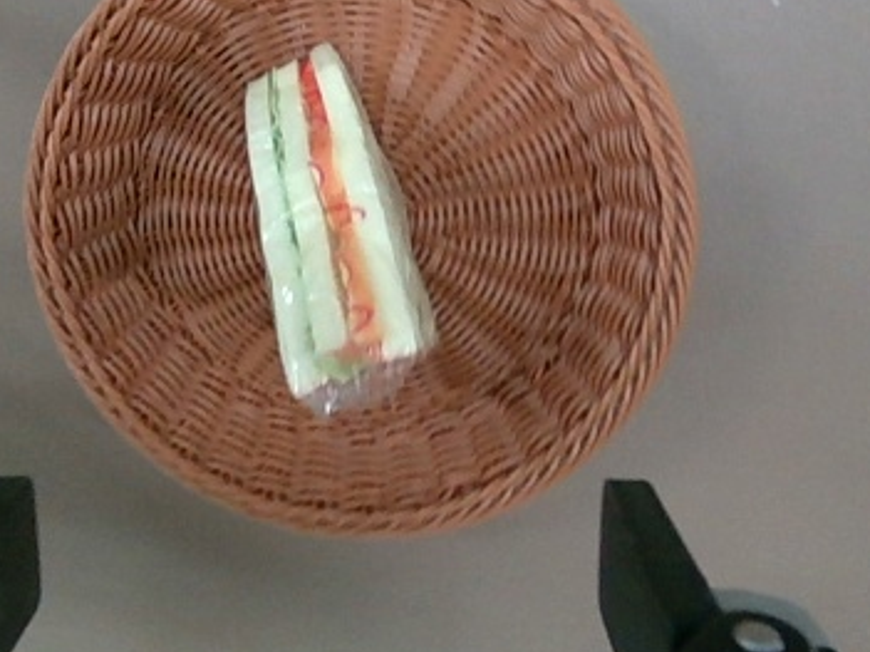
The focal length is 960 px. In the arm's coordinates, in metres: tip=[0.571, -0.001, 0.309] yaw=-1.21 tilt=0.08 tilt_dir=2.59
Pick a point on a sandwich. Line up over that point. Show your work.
Sandwich: at (335, 226)
Going straight down, the gripper lands at: (408, 163)
Error right in the picture ≈ -0.024 m
Error up in the picture ≈ -0.010 m
Picture right, in the arm's axes = (cos(yaw), sin(yaw)) = (cos(-1.21), sin(-1.21)) = (0.353, -0.936)
Picture up, in the arm's axes = (-sin(yaw), cos(yaw)) = (0.936, 0.353)
Move = error right × picture right + error up × picture up = -0.024 × (0.353, -0.936) + (-0.010) × (0.936, 0.353) = (-0.018, 0.019) m
Target = tip + move = (0.571, -0.001) + (-0.018, 0.019) = (0.553, 0.018) m
Length of the move = √((-0.018)² + 0.019²) = 0.026 m
Lined up before the move (within 0.02 m)? 0.026 ≥ 0.02, so no
